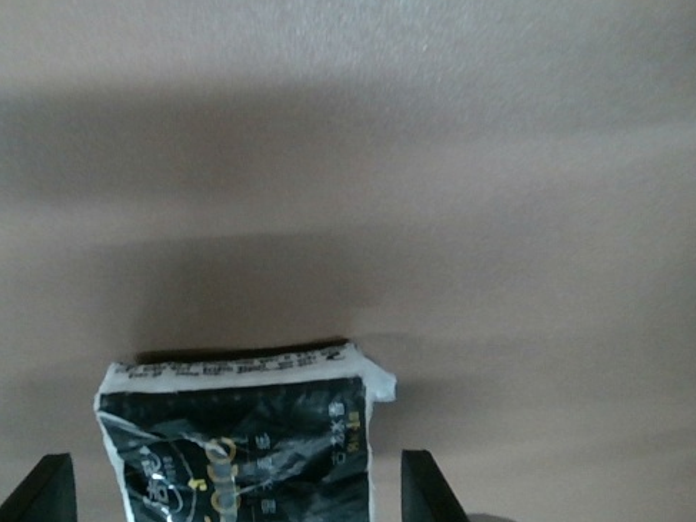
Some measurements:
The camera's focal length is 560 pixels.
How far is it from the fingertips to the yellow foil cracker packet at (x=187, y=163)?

There isn't a yellow foil cracker packet in this view.

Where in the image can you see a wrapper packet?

(x=239, y=466)

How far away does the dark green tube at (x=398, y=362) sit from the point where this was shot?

I can't spot any dark green tube.

